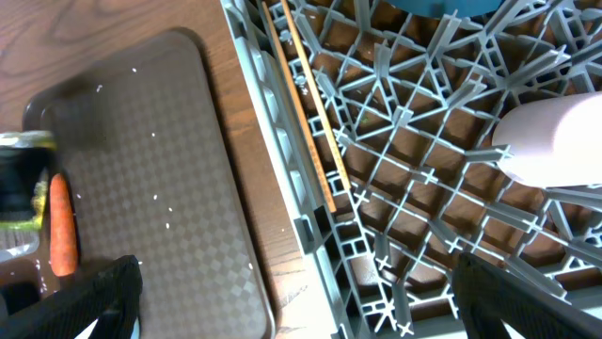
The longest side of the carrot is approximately 0.131 meters.
